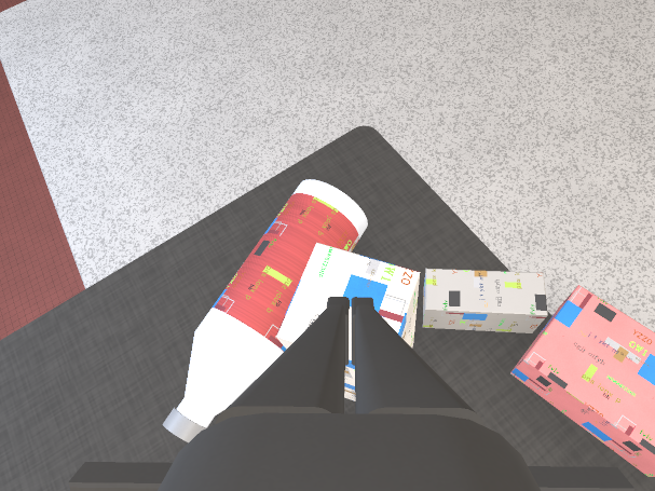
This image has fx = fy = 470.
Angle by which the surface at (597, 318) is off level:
0°
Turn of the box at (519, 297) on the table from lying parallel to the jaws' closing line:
5°
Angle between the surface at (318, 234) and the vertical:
62°
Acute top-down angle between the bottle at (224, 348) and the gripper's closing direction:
60°
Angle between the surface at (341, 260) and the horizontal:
0°
